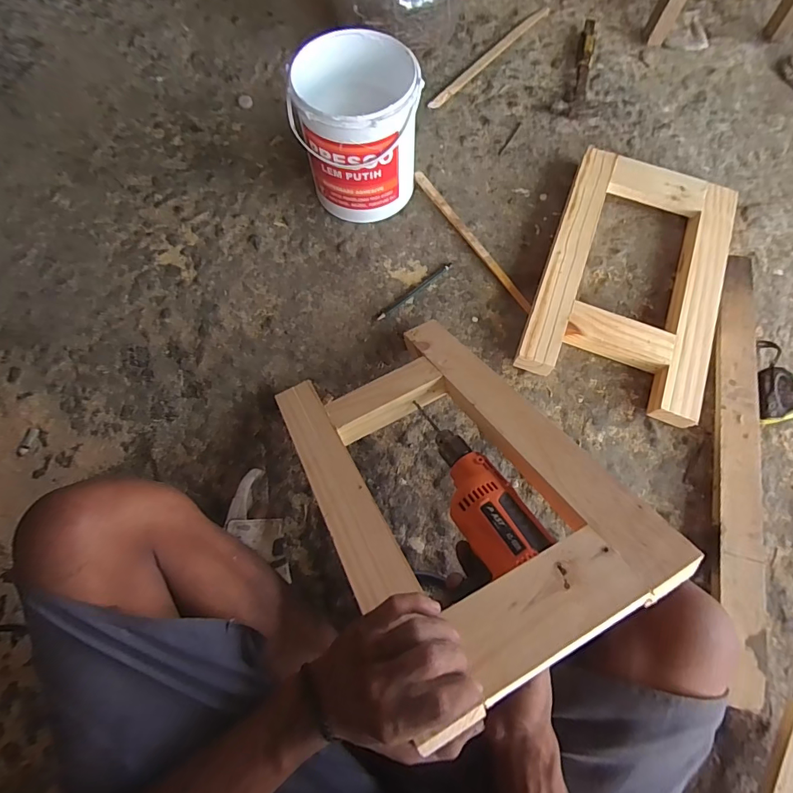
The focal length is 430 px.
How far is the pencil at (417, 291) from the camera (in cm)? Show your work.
Opposite edges: (375, 320), (451, 263)
Real size parallel to the image plane ≈ 15.4 cm
Size in pixels = √((451 - 375)² + (320 - 263)²) = 95 px
Depth = focal length · real size / size in pixels = 430 · 15.4 / 95 = 69.7 cm
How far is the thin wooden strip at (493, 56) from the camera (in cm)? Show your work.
Opposite edges: (429, 109), (548, 7)
Real size parallel to the image plane ≈ 32.1 cm
Size in pixels = √((548 - 429)² + (109 - 7)²) = 157 px
Depth = focal length · real size / size in pixels = 430 · 32.1 / 157 = 87.9 cm
